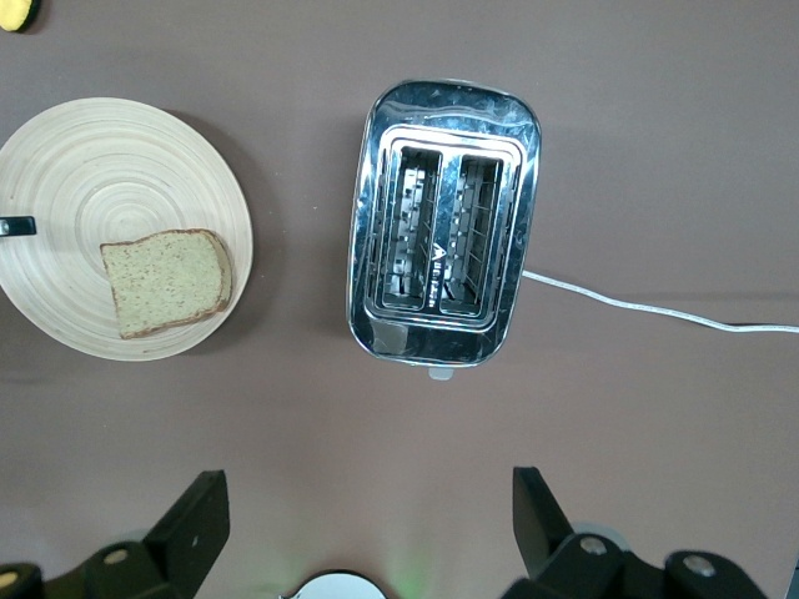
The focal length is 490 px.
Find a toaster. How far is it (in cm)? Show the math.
Position in the image: (445, 225)
Edge pixels: (420, 364), (461, 83)
Apparent size = √((461 - 420)² + (364 - 83)²) = 284 px
Actual size ≈ 24.7 cm
Distance from the camera = focal length · actual size / apparent size = 490 · 24.7 / 284 = 42.6 cm
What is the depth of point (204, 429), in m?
0.656
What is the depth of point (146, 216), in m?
0.582
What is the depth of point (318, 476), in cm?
67.2
